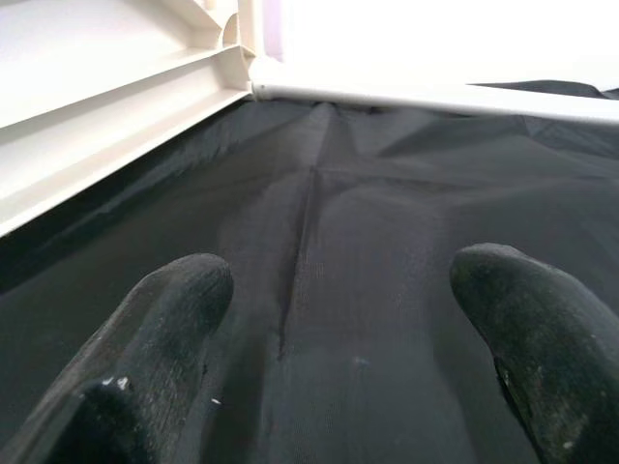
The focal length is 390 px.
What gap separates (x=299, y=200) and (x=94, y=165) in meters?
0.142

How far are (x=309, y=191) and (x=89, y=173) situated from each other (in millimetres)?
141

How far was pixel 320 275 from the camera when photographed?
0.166 metres

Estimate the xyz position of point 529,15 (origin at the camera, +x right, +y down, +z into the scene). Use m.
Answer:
(0.238, -0.226, 0.422)

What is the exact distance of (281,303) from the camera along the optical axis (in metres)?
0.157

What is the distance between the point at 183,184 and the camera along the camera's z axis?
0.243 m

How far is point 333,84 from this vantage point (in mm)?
394

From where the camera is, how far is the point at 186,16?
1.060ft

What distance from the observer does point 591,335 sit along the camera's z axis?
0.060 metres

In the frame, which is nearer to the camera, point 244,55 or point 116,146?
point 116,146

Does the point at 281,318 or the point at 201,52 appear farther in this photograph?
the point at 201,52

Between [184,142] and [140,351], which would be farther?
[184,142]

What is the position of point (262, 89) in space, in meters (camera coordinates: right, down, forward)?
(-0.047, -0.140, 0.401)

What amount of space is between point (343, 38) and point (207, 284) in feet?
1.412

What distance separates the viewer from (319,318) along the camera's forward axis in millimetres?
149

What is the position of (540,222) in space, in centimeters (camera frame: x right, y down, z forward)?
(11.2, -0.2, 19.0)

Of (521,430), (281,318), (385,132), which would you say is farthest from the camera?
(385,132)

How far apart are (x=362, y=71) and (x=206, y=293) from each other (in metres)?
0.430

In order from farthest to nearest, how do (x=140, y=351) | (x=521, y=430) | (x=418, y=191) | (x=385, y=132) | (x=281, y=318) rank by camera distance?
(x=385, y=132), (x=418, y=191), (x=281, y=318), (x=521, y=430), (x=140, y=351)

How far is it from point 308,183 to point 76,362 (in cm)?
18.2

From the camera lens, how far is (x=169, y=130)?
30.4 cm

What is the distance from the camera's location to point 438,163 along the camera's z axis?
0.871ft
